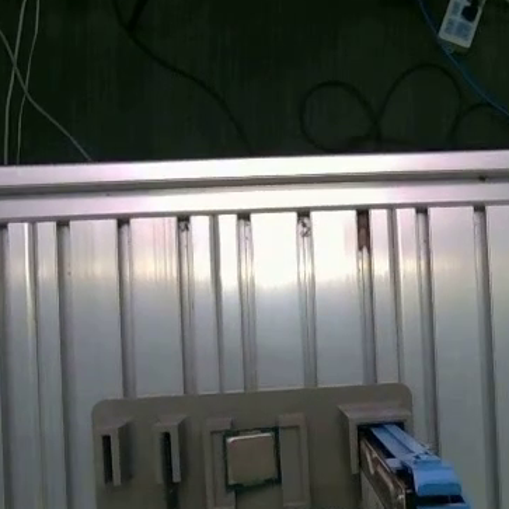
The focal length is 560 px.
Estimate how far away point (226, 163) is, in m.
0.371
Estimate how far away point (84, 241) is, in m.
0.367
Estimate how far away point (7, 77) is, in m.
1.196
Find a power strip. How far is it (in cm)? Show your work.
Location: (460, 24)
Edges: (446, 12), (478, 23)
Size in pixels = √((478 − 446)² + (23 − 12)²) = 34 px
True size ≈ 7.4 cm
Distance from the camera = focal length × true size / size in pixels = 560 × 7.4 / 34 = 121.9 cm
